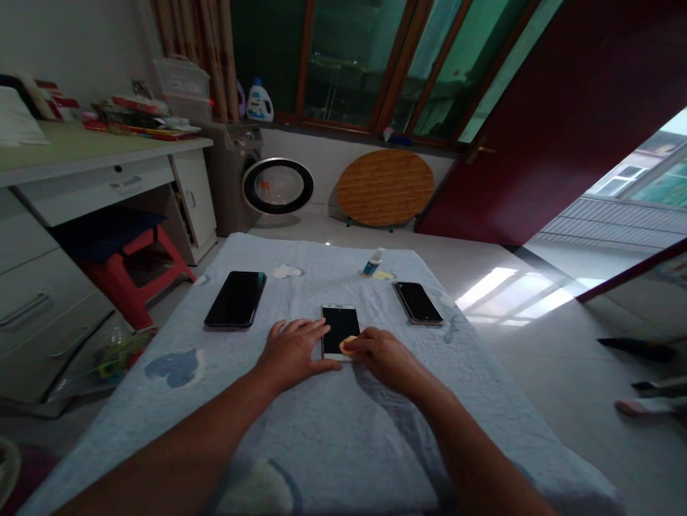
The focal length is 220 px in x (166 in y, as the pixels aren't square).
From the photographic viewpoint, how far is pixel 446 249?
77.27 inches

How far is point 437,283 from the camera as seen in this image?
0.635 m

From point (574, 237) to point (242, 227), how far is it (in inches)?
180.45

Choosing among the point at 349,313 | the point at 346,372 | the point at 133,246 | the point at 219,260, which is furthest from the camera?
the point at 133,246

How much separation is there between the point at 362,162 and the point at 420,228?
3.216 feet

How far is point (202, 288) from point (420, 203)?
1987 mm

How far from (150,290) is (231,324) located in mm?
768

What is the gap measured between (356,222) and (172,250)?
152.7 centimetres

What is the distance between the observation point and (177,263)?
941 mm

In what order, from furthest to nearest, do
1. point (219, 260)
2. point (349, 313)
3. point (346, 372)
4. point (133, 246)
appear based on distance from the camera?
point (133, 246) → point (219, 260) → point (349, 313) → point (346, 372)

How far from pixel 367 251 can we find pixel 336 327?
0.351 meters

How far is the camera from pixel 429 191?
77.53 inches

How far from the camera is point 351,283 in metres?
0.556

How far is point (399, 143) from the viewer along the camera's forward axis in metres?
1.811

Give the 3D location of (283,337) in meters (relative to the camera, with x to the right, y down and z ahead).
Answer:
(-0.094, 0.162, 0.339)

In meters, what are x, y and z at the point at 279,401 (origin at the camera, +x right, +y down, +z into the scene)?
(-0.088, 0.257, 0.299)

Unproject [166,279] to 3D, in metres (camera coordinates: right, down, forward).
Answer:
(-0.770, 0.122, 0.906)

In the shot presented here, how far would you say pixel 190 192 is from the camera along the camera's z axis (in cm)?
91.5

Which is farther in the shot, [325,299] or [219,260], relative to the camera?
[219,260]

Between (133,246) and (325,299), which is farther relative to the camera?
(133,246)

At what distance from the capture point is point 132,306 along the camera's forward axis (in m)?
0.775

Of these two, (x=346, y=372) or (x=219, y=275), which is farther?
(x=219, y=275)

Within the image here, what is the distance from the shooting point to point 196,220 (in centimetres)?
101.4
